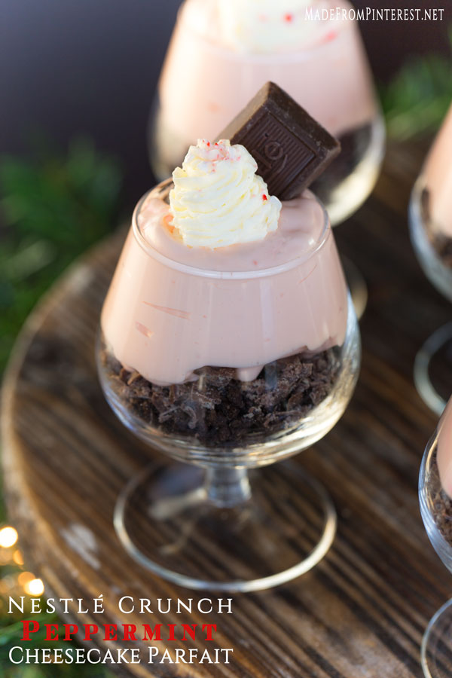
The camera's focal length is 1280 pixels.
Q: Is the glass foot base near column 223, row 530 at less than 70 cm from the camera?
A: yes
Q: Which object has the greater depth, the spot at column 386, row 418 or the whipped cream swirl near column 221, row 197? Answer in a sentence.
A: The spot at column 386, row 418 lies farther out.
Q: Estimate the distance between the camera and the embossed chocolate bar piece. In centimetres, please. Round it. Answer in a sentence.
A: It's 37 cm away.
Q: Kindly provide the distance between the embossed chocolate bar piece near column 282, row 141 and the glass foot base near column 223, row 530. In centimetres, please. Round it. Tell me briefly.
A: Estimated: 14 cm.
Q: How far off is the stemmed glass near column 226, row 407 from whoever took this picture in centimetres? Round it. Answer in a sentence.
A: It's about 36 cm away.
Q: Estimate how far from the lens the spot at column 114, row 535 is. In centimetres, please. Round it. Answer in a sentence.
A: The camera is 42 cm from the spot at column 114, row 535.
Q: How far apart, point to point, are the spot at column 441, row 358 and the stemmed glass near column 226, row 407 in centimetres? Round it. Tell me briefly.
A: Somewhere around 15 cm.
